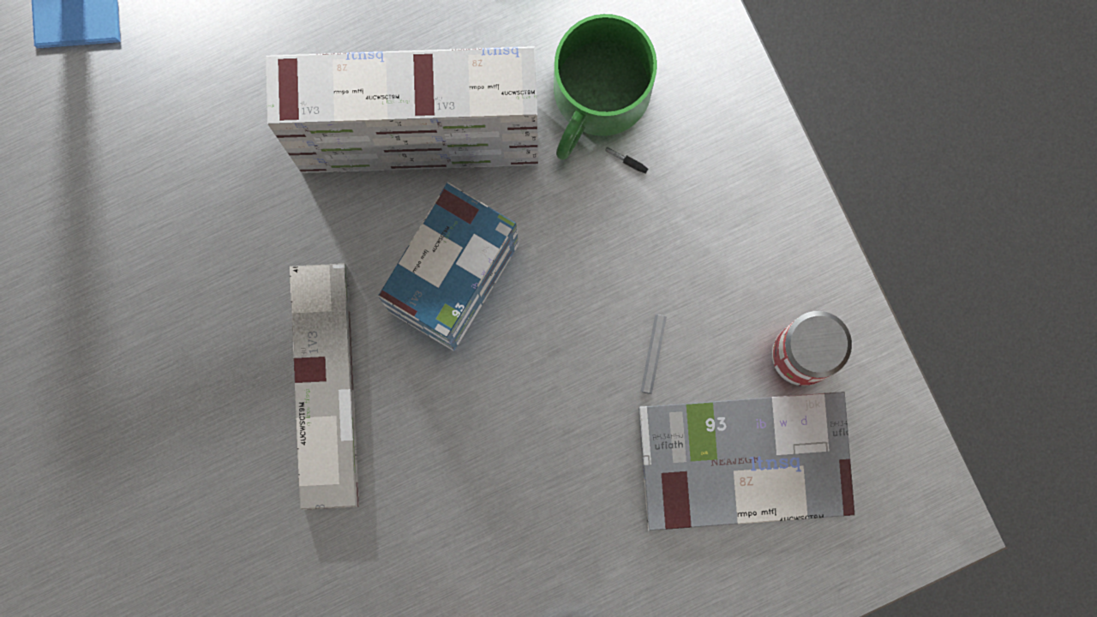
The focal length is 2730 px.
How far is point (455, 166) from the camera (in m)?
2.296
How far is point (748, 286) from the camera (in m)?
2.298
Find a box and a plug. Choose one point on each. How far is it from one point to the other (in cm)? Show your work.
Box: at (324, 386), depth ≈ 225.1 cm
Plug: at (628, 161), depth ≈ 229.8 cm
Offset in the image plane ≈ 31.4 cm
Depth offset = 229.8 − 225.1 = 4.7 cm
Distance = √(offset in the image plane² + depth offset²) = √(31.4² + 4.7²) = 31.7 cm
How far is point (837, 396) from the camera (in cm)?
226.7
